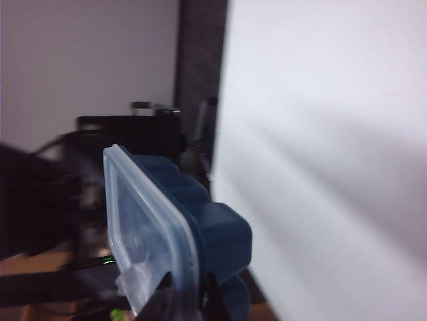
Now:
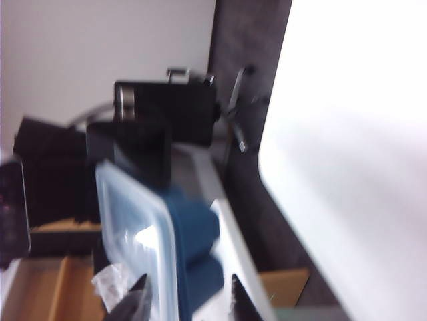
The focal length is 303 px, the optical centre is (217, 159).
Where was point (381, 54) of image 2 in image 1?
[293, 94]
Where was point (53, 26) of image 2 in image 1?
[14, 64]
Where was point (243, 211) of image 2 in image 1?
hidden
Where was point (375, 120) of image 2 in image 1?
[294, 150]
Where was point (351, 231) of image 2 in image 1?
[284, 251]
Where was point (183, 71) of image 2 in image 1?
[148, 105]
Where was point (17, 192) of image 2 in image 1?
moved
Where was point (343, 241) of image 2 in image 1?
[280, 262]
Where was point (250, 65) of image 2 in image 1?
[212, 97]
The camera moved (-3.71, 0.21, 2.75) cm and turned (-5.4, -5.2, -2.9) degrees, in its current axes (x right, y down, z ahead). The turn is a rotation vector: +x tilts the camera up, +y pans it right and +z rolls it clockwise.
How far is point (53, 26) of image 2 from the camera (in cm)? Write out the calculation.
Same point in image 1: (14, 64)
Lens distortion: small
Corrected for the turn = (14, 64) rotated by (5.4, 5.2, 2.9) degrees = (51, 28)
Shift in x = 51 - 53 = -2 px, too small to triangulate
Estimated depth ≈ 267.6 cm
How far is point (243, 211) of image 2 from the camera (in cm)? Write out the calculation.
Same point in image 1: hidden, so can't triangulate
Estimated depth ≈ 247.1 cm
